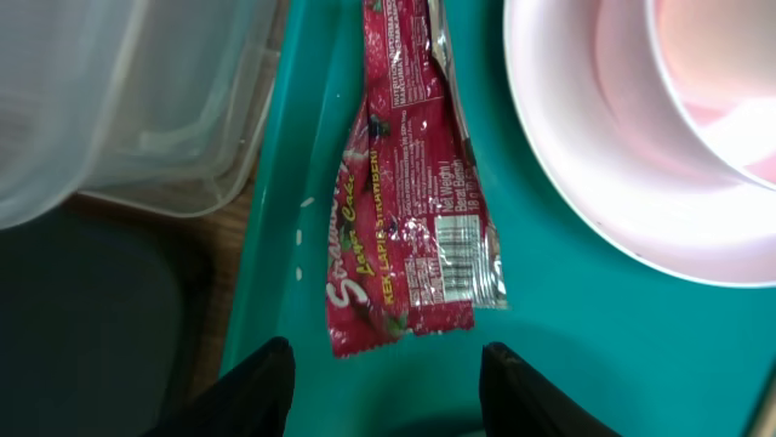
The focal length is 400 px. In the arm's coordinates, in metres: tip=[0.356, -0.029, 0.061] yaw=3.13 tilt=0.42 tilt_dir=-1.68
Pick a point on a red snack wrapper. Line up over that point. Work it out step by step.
Red snack wrapper: pixel (414, 249)
Spot straight below the gripper: (380, 307)
Offset right in the picture ≈ 0.013 m
Offset up in the picture ≈ 0.021 m
Picture right, in the arm's axes = (cos(yaw), sin(yaw)) = (cos(3.13), sin(3.13)) = (-1.000, 0.012)
Picture up, in the arm's axes = (-sin(yaw), cos(yaw)) = (-0.012, -1.000)
Move = offset right × picture right + offset up × picture up = 0.013 × (-1.000, 0.012) + 0.021 × (-0.012, -1.000) = (-0.013, -0.021) m
Goal = tip + move = (0.356, -0.029) + (-0.013, -0.021) = (0.343, -0.050) m
Length of the move = √((-0.013)² + (-0.021)²) = 0.025 m
Lined up before moving (within 0.02 m)? 0.025 ≥ 0.02, so no
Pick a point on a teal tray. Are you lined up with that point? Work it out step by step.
Teal tray: pixel (652, 344)
Spot straight below the gripper: (380, 307)
Offset right in the picture ≈ 0.117 m
Offset up in the picture ≈ -0.021 m
Picture right, in the arm's axes = (cos(yaw), sin(yaw)) = (cos(3.13), sin(3.13)) = (-1.000, 0.012)
Picture up, in the arm's axes = (-sin(yaw), cos(yaw)) = (-0.012, -1.000)
Move = offset right × picture right + offset up × picture up = 0.117 × (-1.000, 0.012) + (-0.021) × (-0.012, -1.000) = (-0.117, 0.022) m
Goal = tip + move = (0.356, -0.029) + (-0.117, 0.022) = (0.239, -0.007) m
Length of the move = √((-0.117)² + 0.022²) = 0.119 m
Lined up (within 0.02 m)? 0.119 ≥ 0.02, so no
